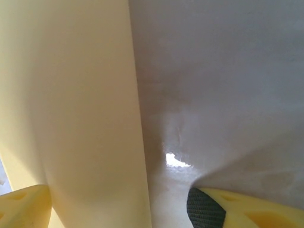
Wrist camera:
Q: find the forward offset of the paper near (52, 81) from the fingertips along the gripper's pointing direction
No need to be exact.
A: Something like 2 centimetres.
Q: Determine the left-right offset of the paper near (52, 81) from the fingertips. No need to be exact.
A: It comes to 3 centimetres left.
